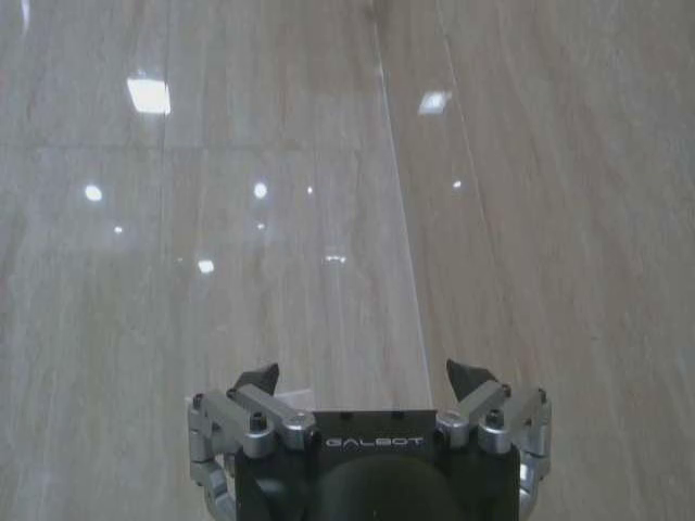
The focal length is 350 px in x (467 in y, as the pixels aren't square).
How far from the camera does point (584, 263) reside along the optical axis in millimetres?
294

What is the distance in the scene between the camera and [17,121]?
24.25 inches

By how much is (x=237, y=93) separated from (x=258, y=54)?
0.319ft

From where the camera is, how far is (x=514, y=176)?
37.6cm

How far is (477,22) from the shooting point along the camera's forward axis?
431 millimetres

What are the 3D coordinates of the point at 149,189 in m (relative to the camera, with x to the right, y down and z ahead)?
(-0.362, -0.108, 0.624)

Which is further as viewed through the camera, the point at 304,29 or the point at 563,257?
the point at 304,29

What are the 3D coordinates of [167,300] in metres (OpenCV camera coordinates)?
(-0.296, 0.038, 0.563)

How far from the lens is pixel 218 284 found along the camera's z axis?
1.923ft

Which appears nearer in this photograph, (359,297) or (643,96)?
(643,96)

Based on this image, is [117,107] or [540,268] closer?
[540,268]

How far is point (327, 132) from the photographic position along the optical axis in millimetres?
726

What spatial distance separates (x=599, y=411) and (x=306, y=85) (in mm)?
689

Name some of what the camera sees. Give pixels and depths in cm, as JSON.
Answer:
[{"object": "beige tiled wall", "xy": [272, 163], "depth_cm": 68.4}]

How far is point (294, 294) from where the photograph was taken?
598mm

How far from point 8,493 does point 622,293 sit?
697 millimetres

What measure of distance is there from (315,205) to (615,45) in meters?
0.486

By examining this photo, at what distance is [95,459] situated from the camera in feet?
1.533
